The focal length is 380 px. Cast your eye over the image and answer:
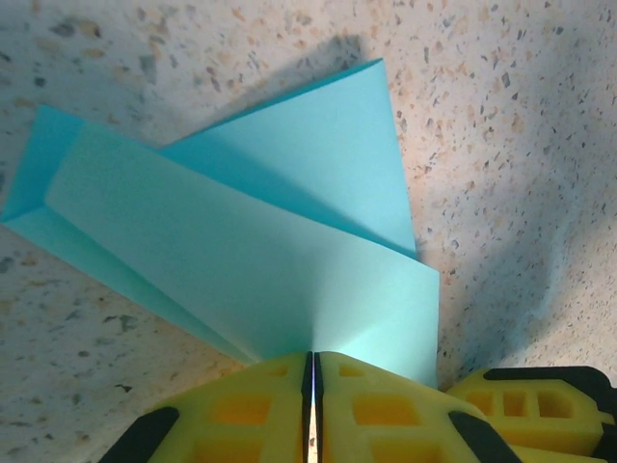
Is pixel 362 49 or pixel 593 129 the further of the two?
pixel 593 129

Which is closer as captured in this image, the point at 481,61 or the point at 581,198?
the point at 481,61

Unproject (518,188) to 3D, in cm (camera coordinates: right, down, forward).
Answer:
(7.5, -1.5, 13.4)

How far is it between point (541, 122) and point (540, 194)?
0.096 ft

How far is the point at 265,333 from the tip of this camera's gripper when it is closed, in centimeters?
1.6

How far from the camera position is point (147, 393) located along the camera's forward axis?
8.0 centimetres

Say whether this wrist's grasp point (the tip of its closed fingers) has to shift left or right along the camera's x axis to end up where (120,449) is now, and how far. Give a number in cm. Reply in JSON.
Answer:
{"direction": "left", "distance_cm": 2.8}

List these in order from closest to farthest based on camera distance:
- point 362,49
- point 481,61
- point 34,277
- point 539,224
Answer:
point 34,277, point 362,49, point 481,61, point 539,224

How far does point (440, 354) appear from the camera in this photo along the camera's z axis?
0.459 feet

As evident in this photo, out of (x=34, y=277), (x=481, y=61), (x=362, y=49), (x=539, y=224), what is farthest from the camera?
(x=539, y=224)

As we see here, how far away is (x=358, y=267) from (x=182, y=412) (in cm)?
5.1

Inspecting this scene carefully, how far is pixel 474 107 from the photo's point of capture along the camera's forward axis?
10.8cm

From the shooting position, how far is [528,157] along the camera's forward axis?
0.430ft

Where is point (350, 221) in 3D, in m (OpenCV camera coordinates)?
(0.010, -0.002, 0.093)

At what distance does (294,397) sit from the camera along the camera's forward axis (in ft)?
0.218

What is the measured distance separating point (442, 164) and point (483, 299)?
6.5 cm

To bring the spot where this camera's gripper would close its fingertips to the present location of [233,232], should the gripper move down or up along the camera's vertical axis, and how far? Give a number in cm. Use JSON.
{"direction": "up", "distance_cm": 3.4}

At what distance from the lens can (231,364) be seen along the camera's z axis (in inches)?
3.54

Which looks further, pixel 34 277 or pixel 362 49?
pixel 362 49

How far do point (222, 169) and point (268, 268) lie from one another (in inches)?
0.94

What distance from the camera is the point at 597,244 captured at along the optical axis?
190 millimetres

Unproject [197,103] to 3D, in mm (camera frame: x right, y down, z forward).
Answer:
(-20, -23, 68)

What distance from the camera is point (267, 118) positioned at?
0.074 m

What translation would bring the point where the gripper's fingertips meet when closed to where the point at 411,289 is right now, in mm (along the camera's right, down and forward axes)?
(29, -17, 17)

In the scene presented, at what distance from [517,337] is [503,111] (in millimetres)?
110

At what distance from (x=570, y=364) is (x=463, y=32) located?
0.219 meters

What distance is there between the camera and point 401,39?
0.286ft
